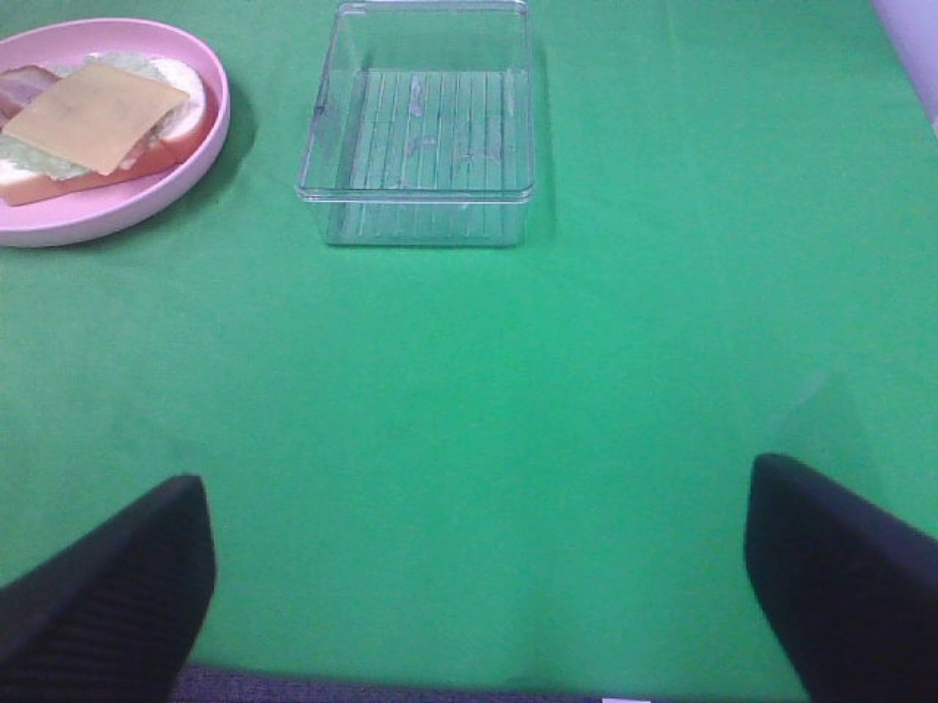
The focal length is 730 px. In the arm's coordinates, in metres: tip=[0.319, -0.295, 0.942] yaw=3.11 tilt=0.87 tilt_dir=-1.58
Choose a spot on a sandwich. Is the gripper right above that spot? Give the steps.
Sandwich: pixel (56, 154)
Going straight down, the gripper lands at: (466, 647)
Error right in the image ≈ -0.252 m
Error up in the image ≈ 0.280 m
Image right, in the arm's axes = (cos(yaw), sin(yaw)) = (cos(3.11), sin(3.11)) = (-1.000, 0.032)
Image up, in the arm's axes = (-sin(yaw), cos(yaw)) = (-0.032, -1.000)
Move = error right × image right + error up × image up = -0.252 × (-1.000, 0.032) + 0.280 × (-0.032, -1.000) = (0.243, -0.288) m
Goal = tip + move = (0.319, -0.295) + (0.243, -0.288) = (0.562, -0.583) m
Length of the move = √(0.243² + (-0.288)²) = 0.377 m
Lined up (within 0.02 m)? 0.377 ≥ 0.02, so no
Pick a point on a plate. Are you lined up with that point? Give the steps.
Plate: pixel (82, 216)
Going straight down, the gripper lands at: (466, 647)
Error right in the image ≈ -0.220 m
Error up in the image ≈ 0.228 m
Image right, in the arm's axes = (cos(yaw), sin(yaw)) = (cos(3.11), sin(3.11)) = (-1.000, 0.032)
Image up, in the arm's axes = (-sin(yaw), cos(yaw)) = (-0.032, -1.000)
Move = error right × image right + error up × image up = -0.220 × (-1.000, 0.032) + 0.228 × (-0.032, -1.000) = (0.213, -0.235) m
Goal = tip + move = (0.319, -0.295) + (0.213, -0.235) = (0.532, -0.530) m
Length of the move = √(0.213² + (-0.235)²) = 0.317 m
Lined up (within 0.02 m)? 0.317 ≥ 0.02, so no
